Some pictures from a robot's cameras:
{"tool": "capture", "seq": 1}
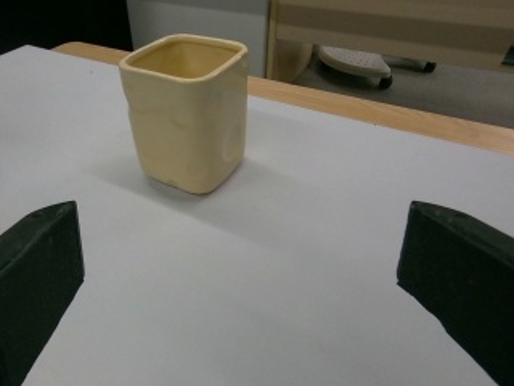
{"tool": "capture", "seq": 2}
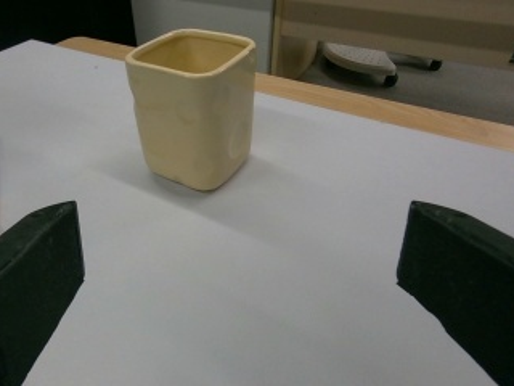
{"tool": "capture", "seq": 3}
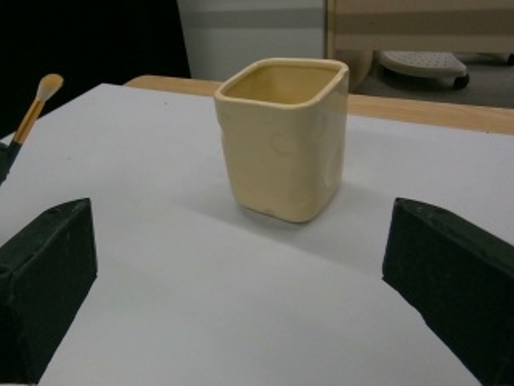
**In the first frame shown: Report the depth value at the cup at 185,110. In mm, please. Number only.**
244

